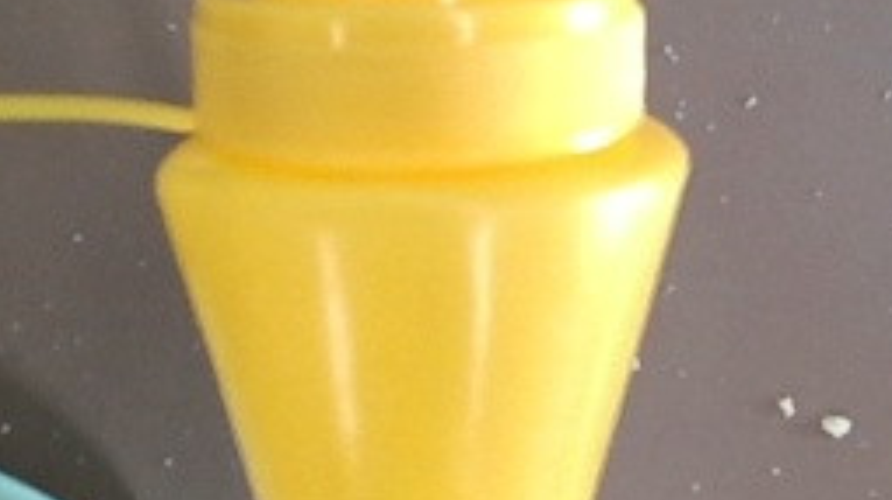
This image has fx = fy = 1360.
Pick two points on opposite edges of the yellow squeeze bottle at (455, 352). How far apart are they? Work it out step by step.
Physical size ≈ 3.7 cm
Edge pixels: (190, 292), (624, 391)
Size in the image = √((624 − 190)² + (391 − 292)²) = 445 px
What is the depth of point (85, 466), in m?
0.289
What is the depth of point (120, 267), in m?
0.274
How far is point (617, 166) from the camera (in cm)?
11.1
